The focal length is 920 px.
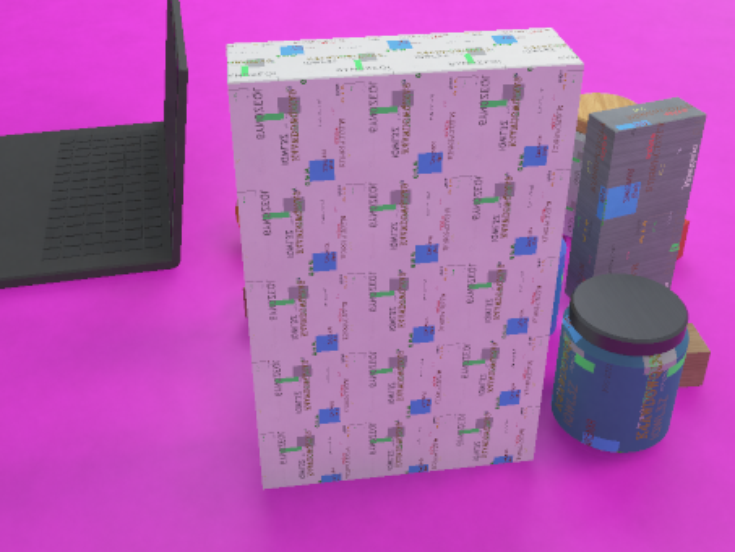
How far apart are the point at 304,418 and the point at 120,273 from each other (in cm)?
32.5

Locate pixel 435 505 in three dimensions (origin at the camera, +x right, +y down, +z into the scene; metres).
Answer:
(0.047, 0.157, 0.643)

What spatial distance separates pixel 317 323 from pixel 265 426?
0.090 meters

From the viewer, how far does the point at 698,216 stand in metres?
0.956

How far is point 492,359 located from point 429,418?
6.2cm

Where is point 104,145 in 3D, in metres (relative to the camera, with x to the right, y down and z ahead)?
(-0.304, -0.151, 1.063)

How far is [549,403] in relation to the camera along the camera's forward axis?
2.382ft

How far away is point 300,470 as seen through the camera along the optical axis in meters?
0.649

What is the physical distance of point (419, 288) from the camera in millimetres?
574

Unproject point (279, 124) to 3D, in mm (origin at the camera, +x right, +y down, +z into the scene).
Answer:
(-47, -82, 498)

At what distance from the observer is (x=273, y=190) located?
0.521m

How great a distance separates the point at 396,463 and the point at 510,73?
0.968ft

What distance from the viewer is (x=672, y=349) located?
63.7cm

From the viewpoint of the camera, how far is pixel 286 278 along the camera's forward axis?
0.556 meters

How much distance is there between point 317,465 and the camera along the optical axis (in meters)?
0.648

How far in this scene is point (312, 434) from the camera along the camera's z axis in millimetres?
631
